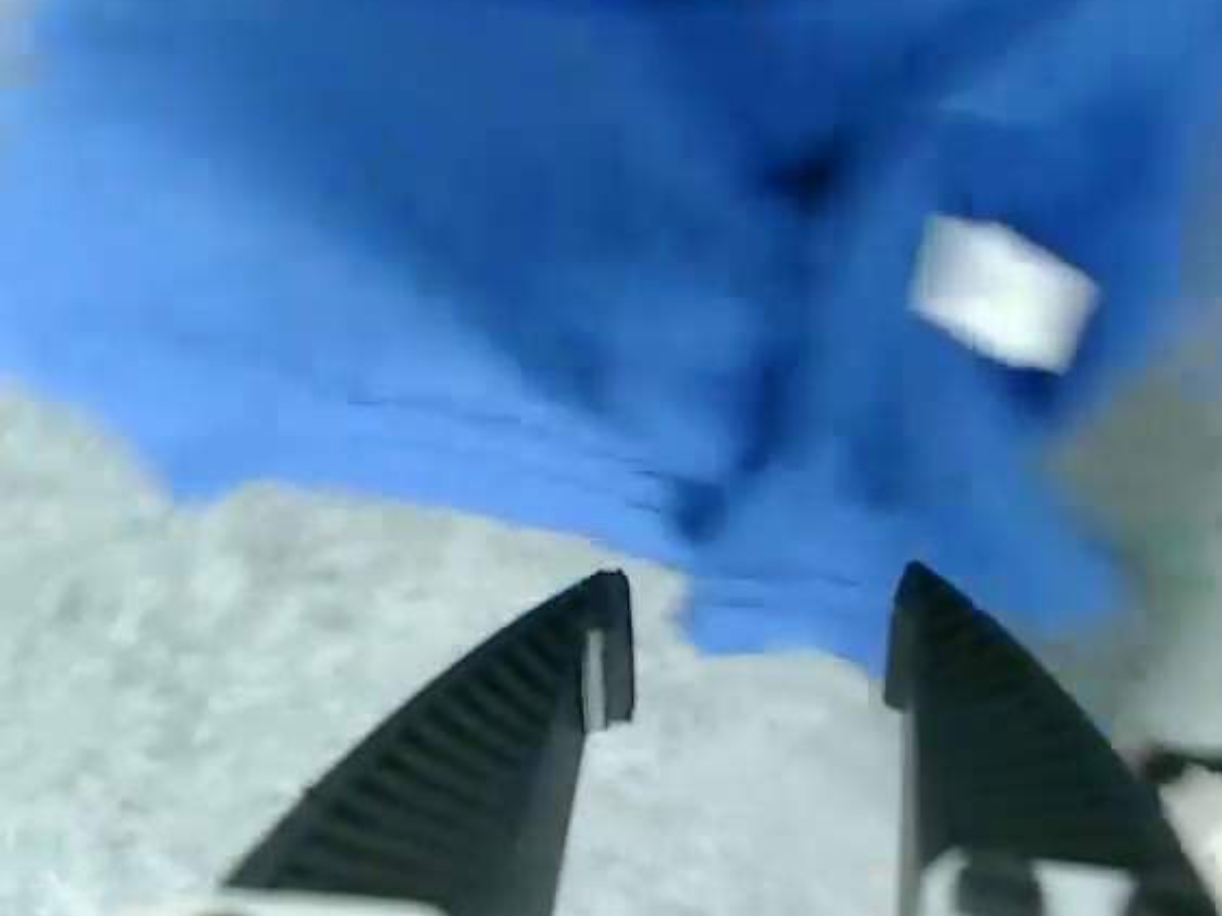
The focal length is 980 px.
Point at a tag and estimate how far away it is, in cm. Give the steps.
Pixel: (999, 291)
Endpoints: (975, 349), (1023, 238)
Size in pixels = √((1023 − 975)² + (349 − 238)²) = 121 px
Real size ≈ 1.9 cm
Distance = focal length × real size ÷ size in pixels = 980 × 1.9 ÷ 121 = 15.4 cm
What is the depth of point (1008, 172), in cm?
15.5
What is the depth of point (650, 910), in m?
0.215
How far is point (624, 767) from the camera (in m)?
0.200
